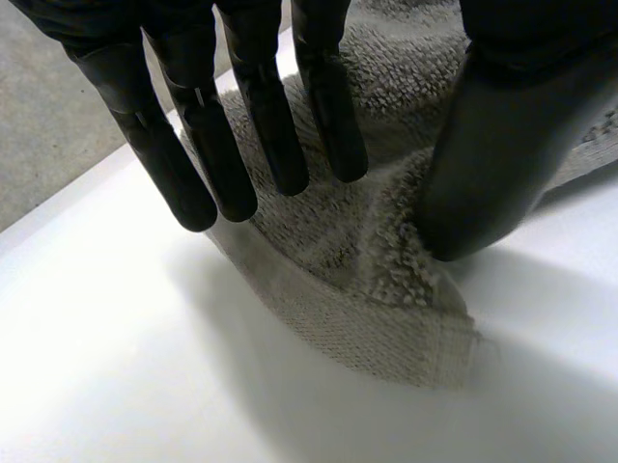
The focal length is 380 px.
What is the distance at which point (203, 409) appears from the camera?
169 mm

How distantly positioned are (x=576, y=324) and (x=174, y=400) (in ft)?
0.577

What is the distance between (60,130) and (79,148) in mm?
31

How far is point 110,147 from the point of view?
0.563 metres

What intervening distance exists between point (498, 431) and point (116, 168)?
492mm

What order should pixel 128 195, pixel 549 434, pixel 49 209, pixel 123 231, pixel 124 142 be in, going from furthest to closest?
1. pixel 124 142
2. pixel 49 209
3. pixel 128 195
4. pixel 123 231
5. pixel 549 434

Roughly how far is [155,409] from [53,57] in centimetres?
52.6

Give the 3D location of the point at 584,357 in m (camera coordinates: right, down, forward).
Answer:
(0.101, 0.045, 0.139)

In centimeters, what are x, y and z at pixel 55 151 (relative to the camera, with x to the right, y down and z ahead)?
(-35.4, -11.6, 52.3)

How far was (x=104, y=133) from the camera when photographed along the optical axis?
1.816ft

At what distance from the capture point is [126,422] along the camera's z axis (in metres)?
0.178

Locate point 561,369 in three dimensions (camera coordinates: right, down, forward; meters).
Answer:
(0.092, 0.050, 0.138)

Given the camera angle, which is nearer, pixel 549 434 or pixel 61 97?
pixel 549 434

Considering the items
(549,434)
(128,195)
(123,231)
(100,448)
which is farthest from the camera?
(128,195)

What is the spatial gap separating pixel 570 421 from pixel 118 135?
0.615 m

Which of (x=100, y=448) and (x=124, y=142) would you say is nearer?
(x=100, y=448)

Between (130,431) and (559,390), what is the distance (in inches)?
7.06

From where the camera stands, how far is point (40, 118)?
505mm

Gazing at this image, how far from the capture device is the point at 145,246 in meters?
0.280

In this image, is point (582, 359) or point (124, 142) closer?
point (582, 359)

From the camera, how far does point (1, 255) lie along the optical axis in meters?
0.415

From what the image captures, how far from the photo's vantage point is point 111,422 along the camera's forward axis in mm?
180

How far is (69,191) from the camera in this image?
497mm
